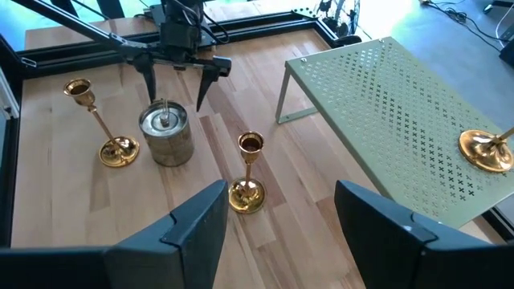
Query: How far forward, along the gripper's axis, is the brass holder near <118, 152> from the tips of the jaws? (in centimetres)
Result: I'd say 32.2 centimeters.
Query: What's the lateral misalignment of the brass holder near <118, 152> relative to the jaws? (in centimetres)
Result: Close to 26.4 centimeters left.
